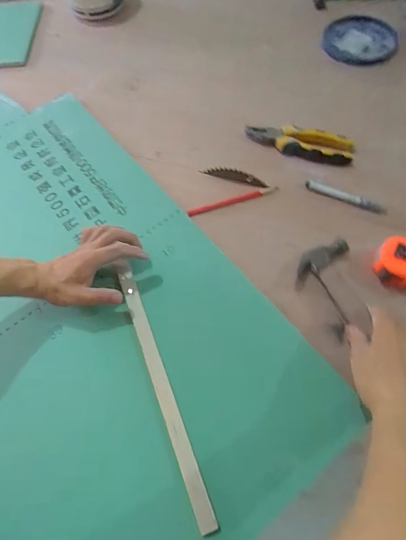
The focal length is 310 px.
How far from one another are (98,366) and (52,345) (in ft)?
0.246

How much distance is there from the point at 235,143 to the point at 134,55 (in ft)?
1.440

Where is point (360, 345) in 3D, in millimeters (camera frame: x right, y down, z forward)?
(193, 92, 371)

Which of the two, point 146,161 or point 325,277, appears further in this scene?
point 146,161

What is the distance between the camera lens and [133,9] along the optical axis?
2.555 feet

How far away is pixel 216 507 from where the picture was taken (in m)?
0.355

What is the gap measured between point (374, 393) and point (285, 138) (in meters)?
0.452

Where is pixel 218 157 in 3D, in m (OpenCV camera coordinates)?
(0.028, -0.214, 0.582)

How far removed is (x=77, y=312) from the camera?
463mm

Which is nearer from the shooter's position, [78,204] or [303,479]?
[303,479]

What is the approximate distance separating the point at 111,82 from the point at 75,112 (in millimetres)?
141

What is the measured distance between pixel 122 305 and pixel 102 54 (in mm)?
698

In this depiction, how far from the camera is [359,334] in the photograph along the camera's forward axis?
0.385 metres

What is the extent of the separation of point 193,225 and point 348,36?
0.612 m

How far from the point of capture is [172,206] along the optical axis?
1.723 feet

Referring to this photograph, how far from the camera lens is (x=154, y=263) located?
0.484 meters

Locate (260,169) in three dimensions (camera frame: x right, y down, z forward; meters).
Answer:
(0.108, -0.189, 0.574)

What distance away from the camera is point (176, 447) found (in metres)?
0.374

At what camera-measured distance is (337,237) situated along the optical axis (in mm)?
480

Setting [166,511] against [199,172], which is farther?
[199,172]

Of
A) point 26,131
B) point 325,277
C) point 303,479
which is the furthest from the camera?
point 26,131

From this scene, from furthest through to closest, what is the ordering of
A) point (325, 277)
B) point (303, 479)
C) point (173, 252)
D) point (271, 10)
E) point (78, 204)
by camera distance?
point (271, 10), point (78, 204), point (173, 252), point (325, 277), point (303, 479)

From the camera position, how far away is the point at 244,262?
50.0 centimetres
